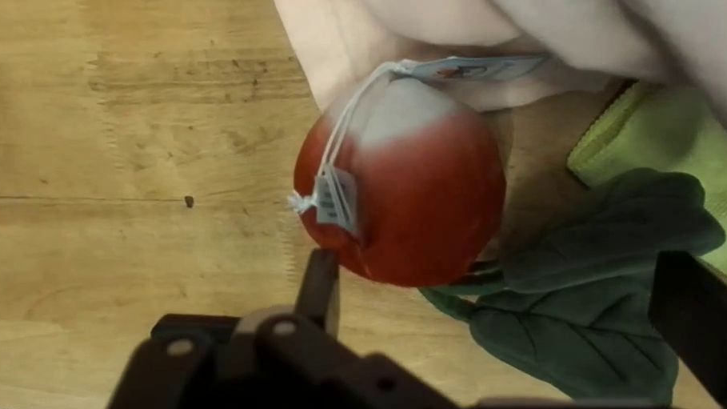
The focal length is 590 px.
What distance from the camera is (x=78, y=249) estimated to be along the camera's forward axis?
1.053ft

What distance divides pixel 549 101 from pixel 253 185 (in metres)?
0.142

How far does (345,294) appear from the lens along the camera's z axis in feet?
0.999

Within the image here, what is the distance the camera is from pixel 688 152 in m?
0.233

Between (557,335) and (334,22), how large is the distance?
0.149 metres

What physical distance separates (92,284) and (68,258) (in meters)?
0.019

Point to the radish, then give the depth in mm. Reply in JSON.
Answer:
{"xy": [409, 194], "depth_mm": 188}

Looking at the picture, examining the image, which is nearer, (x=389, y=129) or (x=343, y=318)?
(x=389, y=129)

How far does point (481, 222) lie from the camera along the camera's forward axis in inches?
8.04

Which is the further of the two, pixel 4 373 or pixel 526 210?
pixel 4 373

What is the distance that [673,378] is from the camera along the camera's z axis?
22.0cm

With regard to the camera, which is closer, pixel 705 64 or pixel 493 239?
pixel 705 64

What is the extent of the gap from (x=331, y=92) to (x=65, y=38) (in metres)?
0.129

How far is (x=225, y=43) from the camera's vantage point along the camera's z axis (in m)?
0.257

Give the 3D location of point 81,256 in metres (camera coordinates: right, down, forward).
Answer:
(-0.151, 0.028, 0.323)

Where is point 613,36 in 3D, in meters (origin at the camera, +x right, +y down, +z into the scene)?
(0.070, -0.047, 0.161)

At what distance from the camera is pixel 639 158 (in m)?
0.236

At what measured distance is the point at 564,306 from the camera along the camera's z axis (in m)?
0.234
